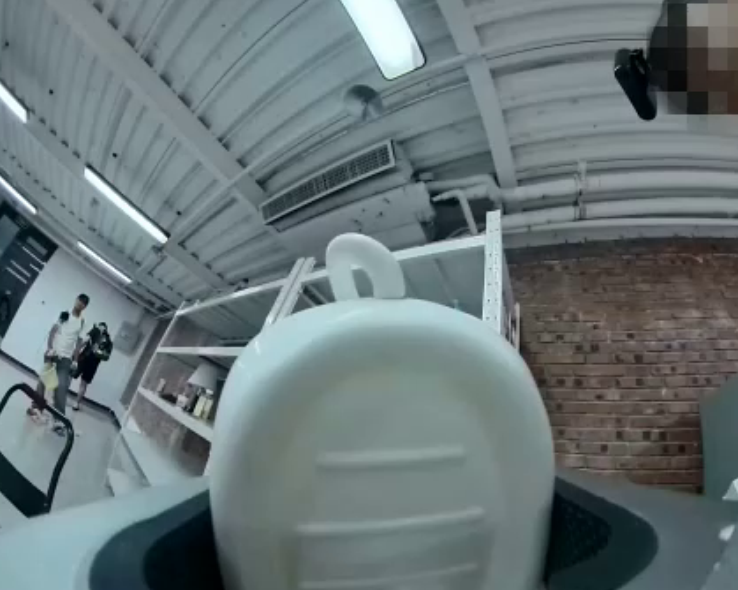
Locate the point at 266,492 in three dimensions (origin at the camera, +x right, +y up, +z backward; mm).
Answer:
(-32, -58, -64)

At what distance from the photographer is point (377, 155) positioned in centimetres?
150.6

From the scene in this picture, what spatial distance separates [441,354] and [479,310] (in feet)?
3.91

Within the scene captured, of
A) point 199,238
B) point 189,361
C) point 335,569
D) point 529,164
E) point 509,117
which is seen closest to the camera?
point 335,569

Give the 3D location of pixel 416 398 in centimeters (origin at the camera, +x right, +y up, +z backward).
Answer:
(1.4, -3.1, -7.6)

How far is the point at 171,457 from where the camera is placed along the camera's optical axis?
1.93 m

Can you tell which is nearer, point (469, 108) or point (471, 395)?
point (471, 395)

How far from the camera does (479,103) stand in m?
1.15

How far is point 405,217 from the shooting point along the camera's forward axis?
1706 millimetres

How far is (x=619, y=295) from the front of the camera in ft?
3.46

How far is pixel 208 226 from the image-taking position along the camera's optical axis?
278.4 centimetres

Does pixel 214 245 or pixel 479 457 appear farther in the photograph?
pixel 214 245

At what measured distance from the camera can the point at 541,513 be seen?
64mm

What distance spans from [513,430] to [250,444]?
0.274 feet

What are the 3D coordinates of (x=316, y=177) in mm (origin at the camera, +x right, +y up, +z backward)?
(-357, 806, -1766)

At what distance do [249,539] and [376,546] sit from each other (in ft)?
0.14

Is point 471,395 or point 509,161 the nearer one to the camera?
point 471,395

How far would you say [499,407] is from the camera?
7.5 cm

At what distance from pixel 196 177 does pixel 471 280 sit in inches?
100.54

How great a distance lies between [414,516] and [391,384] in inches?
1.82

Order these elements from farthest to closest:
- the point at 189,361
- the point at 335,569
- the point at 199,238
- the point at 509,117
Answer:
the point at 199,238, the point at 189,361, the point at 509,117, the point at 335,569

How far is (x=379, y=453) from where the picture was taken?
72 millimetres

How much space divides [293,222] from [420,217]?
40.08 inches
